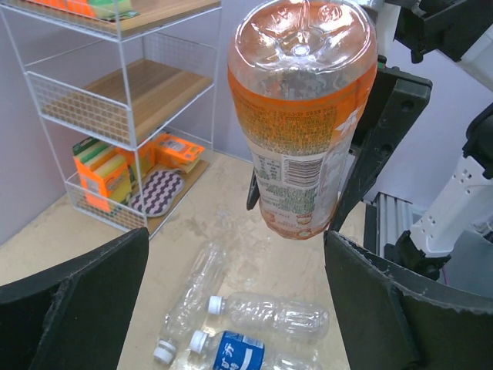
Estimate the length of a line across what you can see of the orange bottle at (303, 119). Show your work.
Physical span: about 5.3 cm
Opposite edges: (239, 119), (358, 119)
Span in the image = 358 - 239 = 119 px
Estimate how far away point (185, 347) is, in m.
0.504
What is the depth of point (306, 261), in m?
0.673
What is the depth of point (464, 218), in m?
0.480
